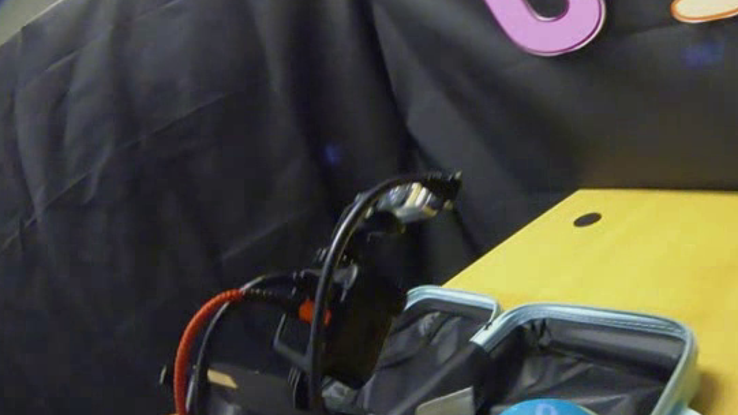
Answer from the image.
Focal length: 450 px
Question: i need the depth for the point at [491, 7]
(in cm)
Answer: Roughly 79cm.

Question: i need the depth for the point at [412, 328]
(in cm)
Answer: Roughly 61cm.

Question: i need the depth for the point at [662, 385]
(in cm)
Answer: Roughly 30cm.

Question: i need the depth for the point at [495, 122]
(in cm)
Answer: Roughly 96cm.

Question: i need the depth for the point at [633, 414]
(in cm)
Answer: Roughly 30cm.

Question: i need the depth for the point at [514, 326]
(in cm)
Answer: Roughly 45cm.

